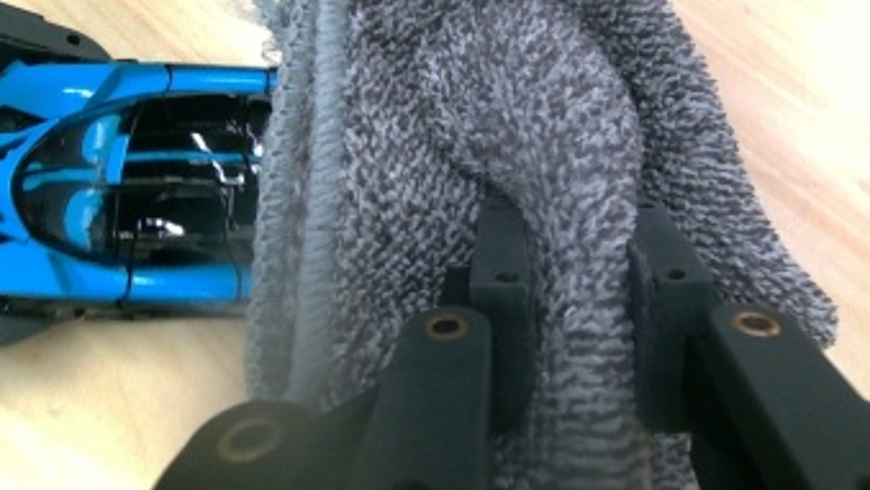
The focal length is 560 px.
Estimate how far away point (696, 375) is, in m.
0.069
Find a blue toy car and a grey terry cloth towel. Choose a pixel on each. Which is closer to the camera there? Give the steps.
Blue toy car: at (119, 142), depth ≈ 12.8 cm
Grey terry cloth towel: at (494, 70), depth ≈ 8.7 cm
Comparison: 8.7 < 12.8
Closer to the camera: grey terry cloth towel
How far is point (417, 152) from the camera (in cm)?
8.7
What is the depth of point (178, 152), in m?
0.128
